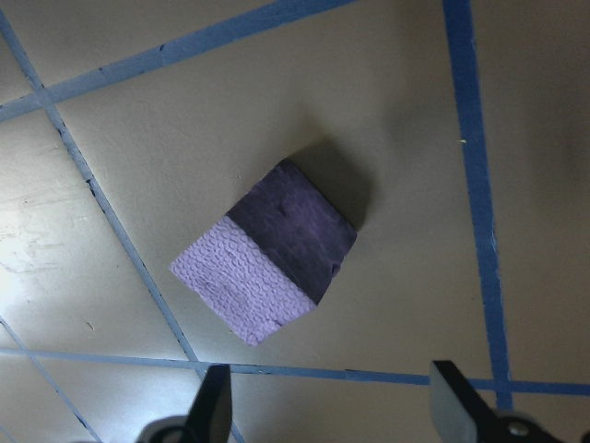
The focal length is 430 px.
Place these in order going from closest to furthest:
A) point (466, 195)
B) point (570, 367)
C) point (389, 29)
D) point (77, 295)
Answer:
point (389, 29)
point (466, 195)
point (570, 367)
point (77, 295)

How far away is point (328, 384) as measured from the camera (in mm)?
317

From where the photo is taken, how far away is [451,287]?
0.772ft

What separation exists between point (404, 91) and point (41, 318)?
1.303ft

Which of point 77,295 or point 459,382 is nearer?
point 459,382

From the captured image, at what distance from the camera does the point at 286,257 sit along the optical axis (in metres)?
0.182

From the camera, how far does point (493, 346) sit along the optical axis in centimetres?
24.8

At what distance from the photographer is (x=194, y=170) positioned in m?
0.250

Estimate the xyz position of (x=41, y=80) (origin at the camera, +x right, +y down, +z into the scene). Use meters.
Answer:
(-0.152, -0.083, 0.251)

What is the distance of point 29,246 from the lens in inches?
13.69

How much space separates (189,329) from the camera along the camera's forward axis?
0.337 m

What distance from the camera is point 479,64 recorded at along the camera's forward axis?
17.2cm

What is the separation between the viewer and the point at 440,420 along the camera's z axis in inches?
5.43

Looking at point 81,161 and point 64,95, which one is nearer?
point 64,95

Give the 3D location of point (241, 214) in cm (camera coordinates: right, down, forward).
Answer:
(-2.4, -0.3, 17.8)

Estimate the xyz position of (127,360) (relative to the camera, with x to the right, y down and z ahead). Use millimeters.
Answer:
(-158, 129, 393)

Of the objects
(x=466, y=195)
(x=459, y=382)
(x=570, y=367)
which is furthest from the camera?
(x=570, y=367)

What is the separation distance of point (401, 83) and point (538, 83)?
0.054 m

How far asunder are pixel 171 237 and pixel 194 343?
10.5 centimetres

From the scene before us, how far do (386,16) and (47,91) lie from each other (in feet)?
0.664

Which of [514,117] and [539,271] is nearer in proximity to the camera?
[514,117]
